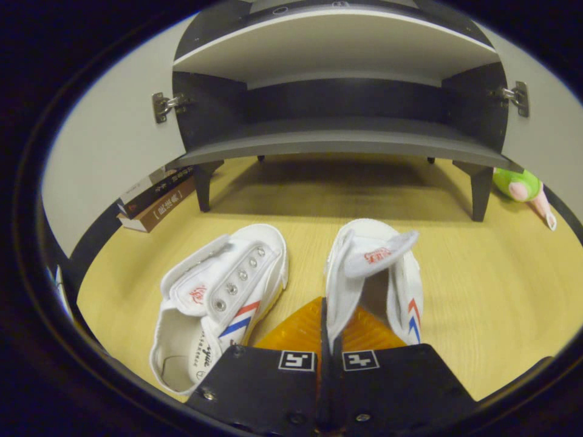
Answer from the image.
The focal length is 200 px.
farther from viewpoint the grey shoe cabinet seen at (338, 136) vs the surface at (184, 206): the surface at (184, 206)
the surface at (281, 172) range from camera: 43.9 centimetres
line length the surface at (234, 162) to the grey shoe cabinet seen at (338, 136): 45.5 centimetres
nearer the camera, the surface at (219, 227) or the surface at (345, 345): the surface at (345, 345)
